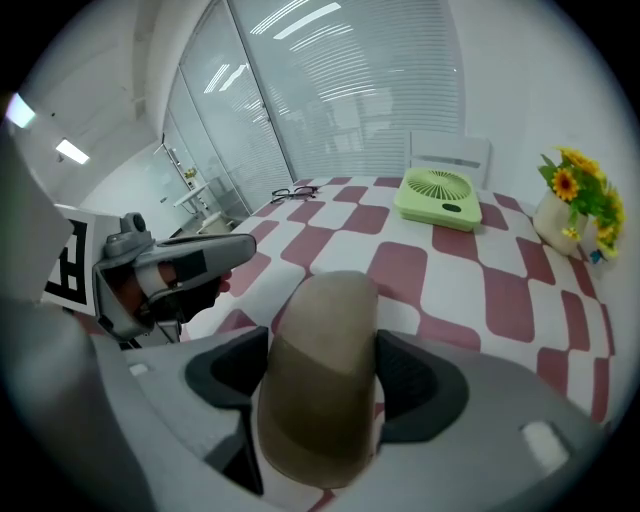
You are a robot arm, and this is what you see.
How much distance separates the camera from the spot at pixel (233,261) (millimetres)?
About 123 millimetres from the camera.

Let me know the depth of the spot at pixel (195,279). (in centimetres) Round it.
It's about 10 centimetres away.

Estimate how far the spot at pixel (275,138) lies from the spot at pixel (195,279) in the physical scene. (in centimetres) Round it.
Around 118 centimetres.

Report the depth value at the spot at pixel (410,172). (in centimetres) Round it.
The spot at pixel (410,172) sits about 25 centimetres away.

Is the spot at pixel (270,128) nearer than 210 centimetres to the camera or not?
Yes.

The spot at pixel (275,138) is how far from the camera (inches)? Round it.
Roughly 35 inches.

